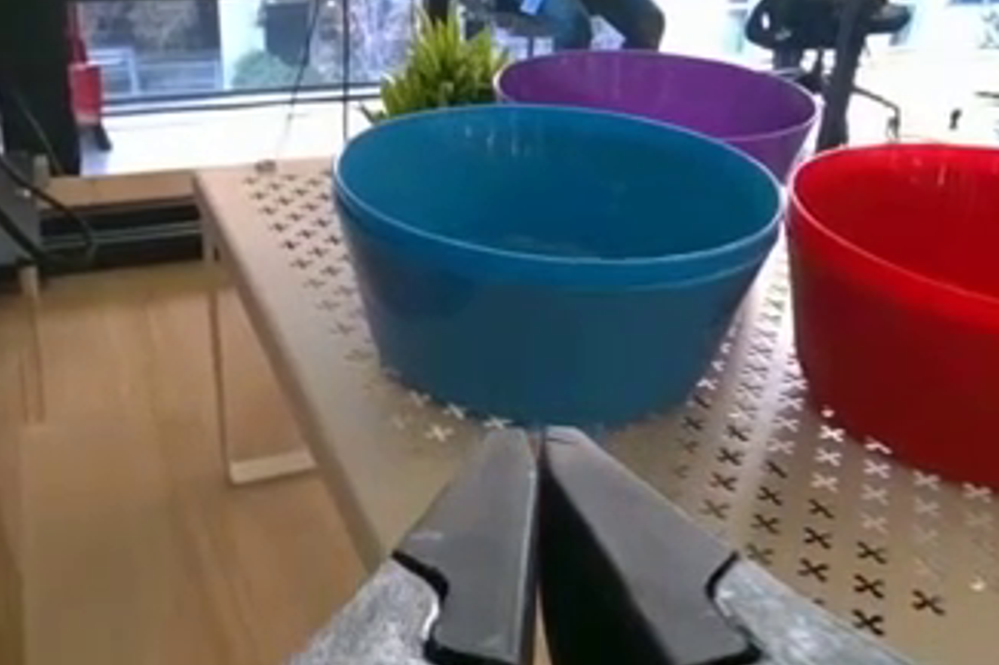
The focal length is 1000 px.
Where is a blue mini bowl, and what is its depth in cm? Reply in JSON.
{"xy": [562, 231], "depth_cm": 31.5}
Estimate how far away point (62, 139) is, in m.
1.097
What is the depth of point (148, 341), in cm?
58.6
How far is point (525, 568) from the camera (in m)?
0.073
